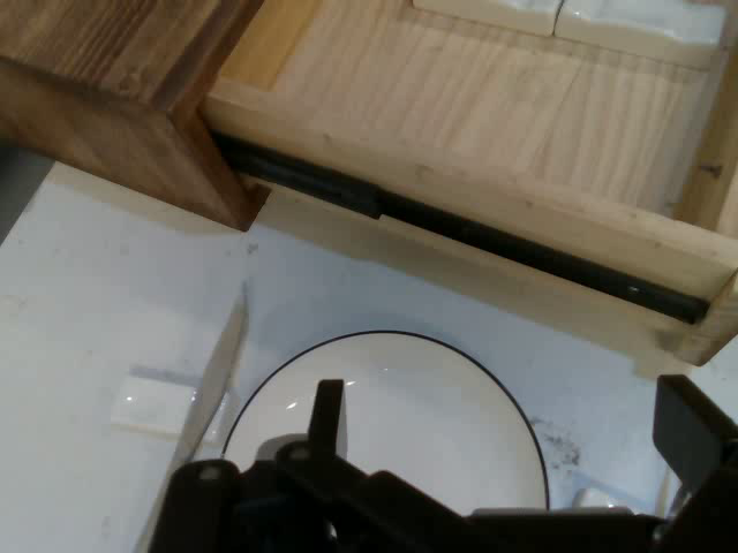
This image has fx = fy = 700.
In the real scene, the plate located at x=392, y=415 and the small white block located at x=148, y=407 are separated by 15 centimetres, point to point.
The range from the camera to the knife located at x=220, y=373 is 45 centimetres.
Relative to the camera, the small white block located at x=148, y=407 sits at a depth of 43 centimetres.
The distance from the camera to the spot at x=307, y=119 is 37 centimetres.
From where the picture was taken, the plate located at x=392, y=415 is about 41 centimetres away.
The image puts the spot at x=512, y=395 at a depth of 41 centimetres.
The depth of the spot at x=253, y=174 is 42 centimetres.
